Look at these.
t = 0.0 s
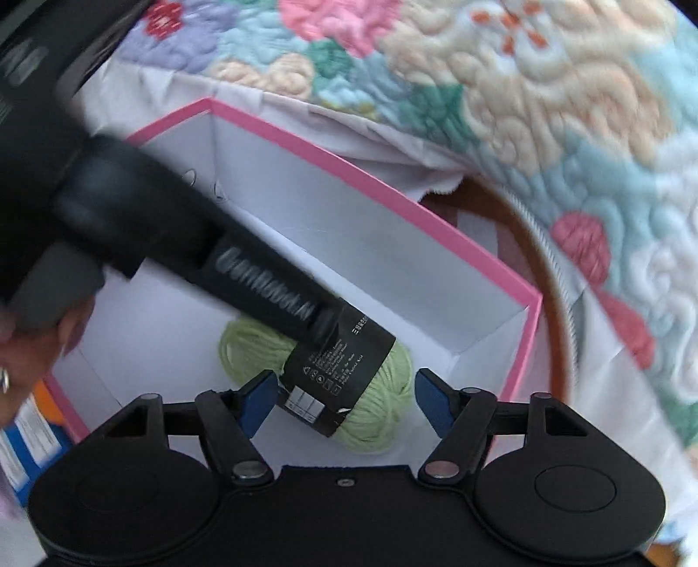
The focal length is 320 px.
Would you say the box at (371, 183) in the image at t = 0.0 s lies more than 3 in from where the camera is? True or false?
True
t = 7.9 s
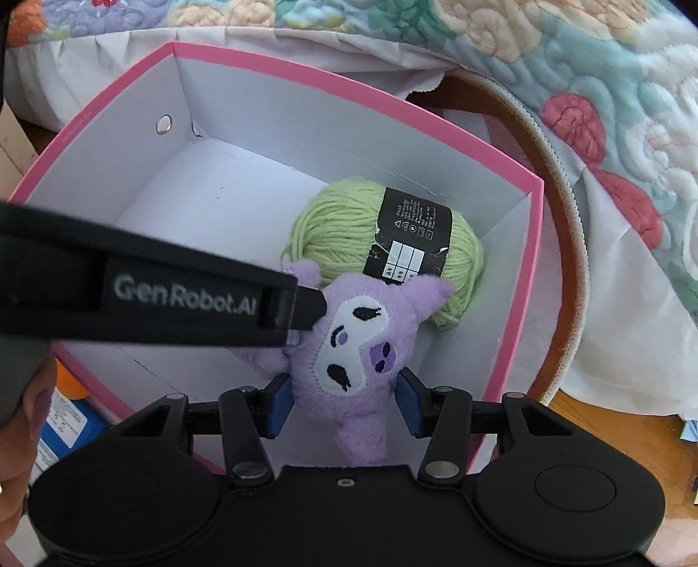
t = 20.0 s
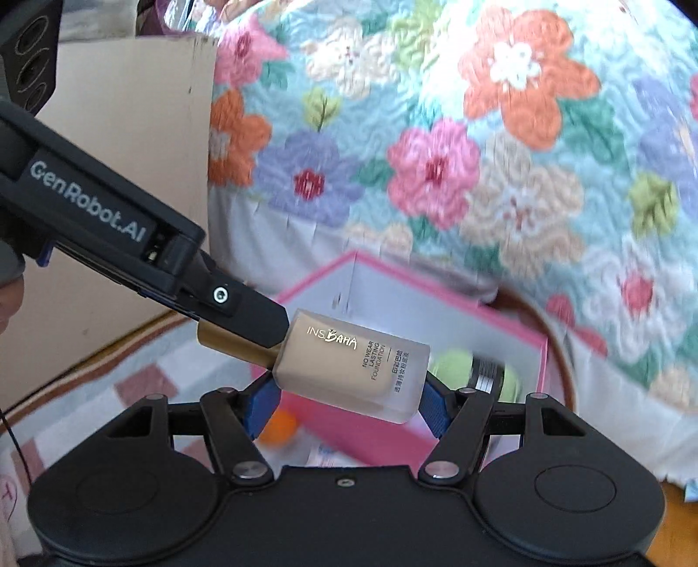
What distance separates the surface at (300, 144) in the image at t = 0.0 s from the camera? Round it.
8 in
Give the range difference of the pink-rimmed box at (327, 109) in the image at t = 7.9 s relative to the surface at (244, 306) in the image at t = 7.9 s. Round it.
4 in
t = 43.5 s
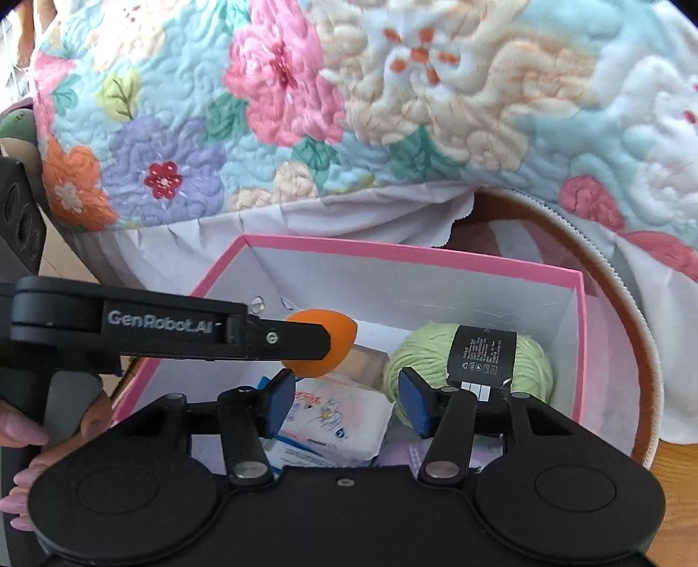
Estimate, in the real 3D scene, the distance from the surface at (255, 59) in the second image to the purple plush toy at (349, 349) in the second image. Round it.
7 in
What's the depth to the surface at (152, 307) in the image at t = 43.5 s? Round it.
3 in
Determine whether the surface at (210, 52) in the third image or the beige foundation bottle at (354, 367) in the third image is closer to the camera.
The beige foundation bottle at (354, 367) in the third image
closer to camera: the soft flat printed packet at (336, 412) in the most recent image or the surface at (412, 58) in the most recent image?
The surface at (412, 58) in the most recent image
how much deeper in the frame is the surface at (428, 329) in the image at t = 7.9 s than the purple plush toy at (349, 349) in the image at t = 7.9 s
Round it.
4 in
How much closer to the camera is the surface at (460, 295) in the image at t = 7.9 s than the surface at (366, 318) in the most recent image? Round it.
5 in
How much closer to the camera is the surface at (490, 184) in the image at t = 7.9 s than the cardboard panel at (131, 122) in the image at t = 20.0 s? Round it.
4 in
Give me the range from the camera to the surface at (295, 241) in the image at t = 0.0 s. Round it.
11 in
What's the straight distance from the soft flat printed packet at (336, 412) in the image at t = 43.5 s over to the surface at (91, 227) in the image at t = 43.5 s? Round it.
17 in
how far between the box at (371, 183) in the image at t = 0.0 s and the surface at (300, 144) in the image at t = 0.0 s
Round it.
2 in
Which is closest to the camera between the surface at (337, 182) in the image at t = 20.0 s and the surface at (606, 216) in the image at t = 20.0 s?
The surface at (606, 216) in the image at t = 20.0 s
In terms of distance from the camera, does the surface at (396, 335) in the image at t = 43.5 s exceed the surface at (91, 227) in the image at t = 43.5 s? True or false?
False
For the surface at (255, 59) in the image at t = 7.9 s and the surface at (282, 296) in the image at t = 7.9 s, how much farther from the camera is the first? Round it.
3 in
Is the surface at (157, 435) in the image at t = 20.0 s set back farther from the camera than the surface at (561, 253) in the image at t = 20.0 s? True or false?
False
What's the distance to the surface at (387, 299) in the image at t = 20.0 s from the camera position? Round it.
18 in
